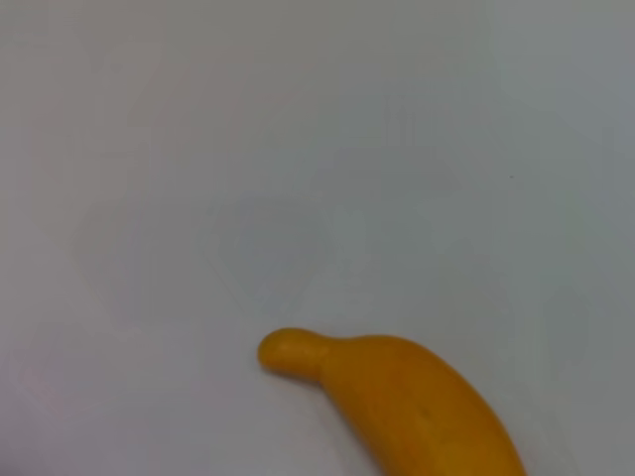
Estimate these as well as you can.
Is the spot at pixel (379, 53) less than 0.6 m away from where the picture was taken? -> yep
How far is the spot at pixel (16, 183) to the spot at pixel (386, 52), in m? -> approximately 0.191 m
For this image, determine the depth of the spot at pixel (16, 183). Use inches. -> approximately 11.0 in
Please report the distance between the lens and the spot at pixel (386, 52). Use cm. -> approximately 31.2 cm
